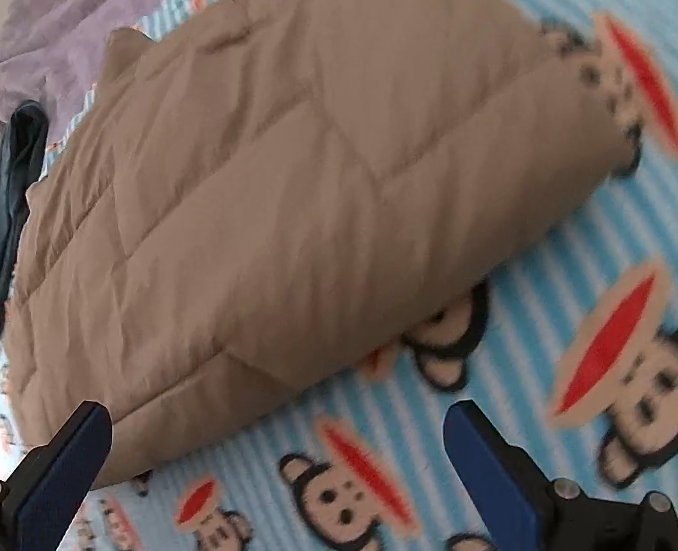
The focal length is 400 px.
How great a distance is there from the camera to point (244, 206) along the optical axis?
0.152 m

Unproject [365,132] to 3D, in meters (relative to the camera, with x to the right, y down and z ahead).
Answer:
(0.011, -0.052, 0.138)

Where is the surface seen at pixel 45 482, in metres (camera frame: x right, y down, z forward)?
(-0.060, 0.044, 0.058)

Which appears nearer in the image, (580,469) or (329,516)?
(580,469)

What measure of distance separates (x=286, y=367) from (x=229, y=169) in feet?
0.284

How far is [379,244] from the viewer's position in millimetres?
134

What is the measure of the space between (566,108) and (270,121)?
0.380 ft

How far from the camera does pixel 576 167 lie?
11.6 cm

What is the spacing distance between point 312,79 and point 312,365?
120 millimetres

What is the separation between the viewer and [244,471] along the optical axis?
0.757 feet

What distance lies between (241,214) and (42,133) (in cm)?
60.6

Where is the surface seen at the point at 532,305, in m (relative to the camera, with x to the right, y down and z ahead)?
(0.080, 0.011, 0.149)

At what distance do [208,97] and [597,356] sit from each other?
0.670 feet

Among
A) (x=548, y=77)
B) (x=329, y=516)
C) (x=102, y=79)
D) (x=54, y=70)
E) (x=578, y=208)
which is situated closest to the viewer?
(x=548, y=77)

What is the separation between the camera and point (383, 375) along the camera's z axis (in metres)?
0.185

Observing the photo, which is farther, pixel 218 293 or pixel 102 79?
pixel 102 79

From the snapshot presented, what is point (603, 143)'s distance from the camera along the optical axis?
0.110 m

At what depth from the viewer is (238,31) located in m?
0.176

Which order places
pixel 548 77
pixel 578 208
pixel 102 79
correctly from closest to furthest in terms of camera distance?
1. pixel 548 77
2. pixel 578 208
3. pixel 102 79

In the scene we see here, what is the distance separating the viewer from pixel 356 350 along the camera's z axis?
16.2cm

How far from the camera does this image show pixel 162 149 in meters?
0.177

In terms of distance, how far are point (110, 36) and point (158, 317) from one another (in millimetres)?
274

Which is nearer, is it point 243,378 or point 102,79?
point 243,378
